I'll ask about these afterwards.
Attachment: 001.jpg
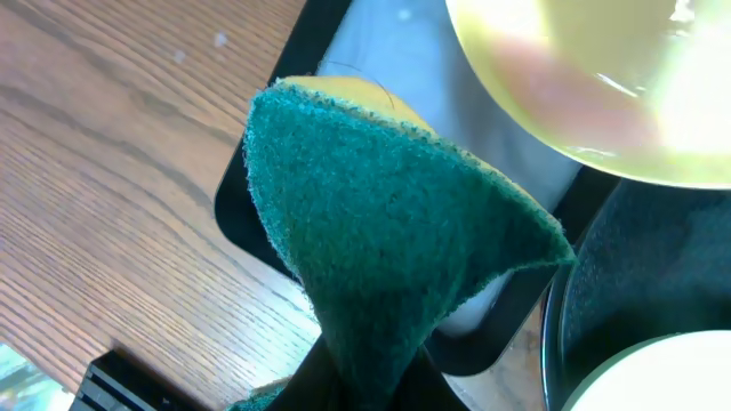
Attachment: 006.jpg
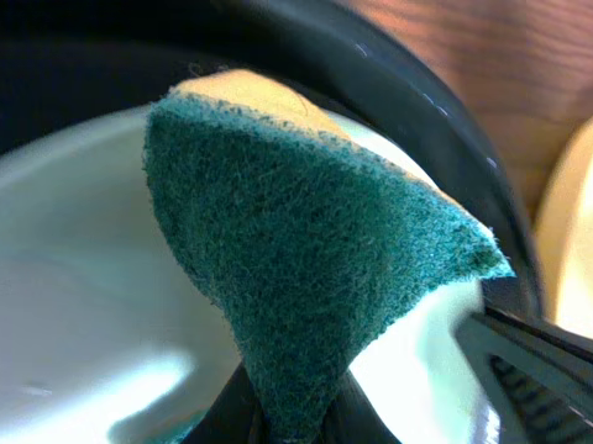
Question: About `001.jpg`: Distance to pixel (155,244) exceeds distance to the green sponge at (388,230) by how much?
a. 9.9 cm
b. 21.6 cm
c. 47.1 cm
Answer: b.

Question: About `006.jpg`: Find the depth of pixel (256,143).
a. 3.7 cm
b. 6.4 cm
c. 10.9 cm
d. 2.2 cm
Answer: b.

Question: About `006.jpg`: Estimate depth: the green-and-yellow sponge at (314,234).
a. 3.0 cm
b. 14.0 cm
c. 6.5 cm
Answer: c.

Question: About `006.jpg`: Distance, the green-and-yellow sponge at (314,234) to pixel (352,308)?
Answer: 1.4 cm

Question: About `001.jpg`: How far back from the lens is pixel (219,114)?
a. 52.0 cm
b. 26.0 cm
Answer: b.

